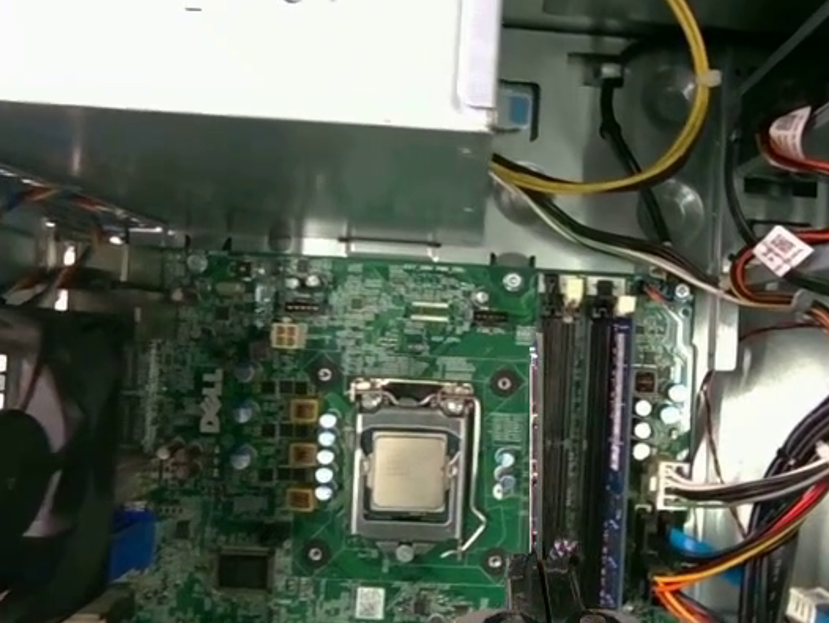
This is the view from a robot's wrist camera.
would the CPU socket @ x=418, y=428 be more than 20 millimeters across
yes
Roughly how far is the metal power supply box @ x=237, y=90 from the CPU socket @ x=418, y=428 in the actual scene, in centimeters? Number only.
16.2
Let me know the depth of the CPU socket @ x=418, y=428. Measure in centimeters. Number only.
25.8
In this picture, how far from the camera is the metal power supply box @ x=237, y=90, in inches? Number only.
4.8
